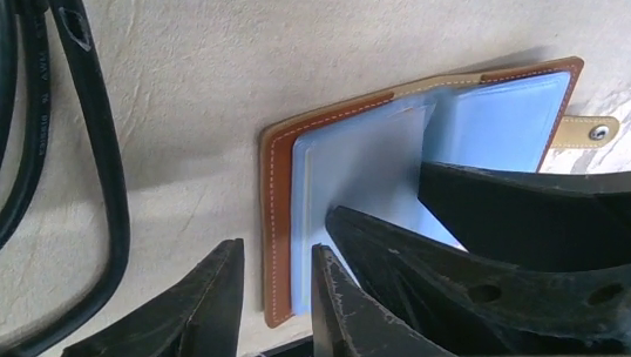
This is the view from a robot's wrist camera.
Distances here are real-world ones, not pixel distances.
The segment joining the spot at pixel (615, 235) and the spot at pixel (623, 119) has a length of 219 mm.
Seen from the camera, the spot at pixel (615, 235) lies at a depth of 161 mm.
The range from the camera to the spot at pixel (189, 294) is 99 mm.
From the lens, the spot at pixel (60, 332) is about 164 mm away.
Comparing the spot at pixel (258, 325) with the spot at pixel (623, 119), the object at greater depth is the spot at pixel (623, 119).
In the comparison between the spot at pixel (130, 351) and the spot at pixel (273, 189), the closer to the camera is the spot at pixel (130, 351).
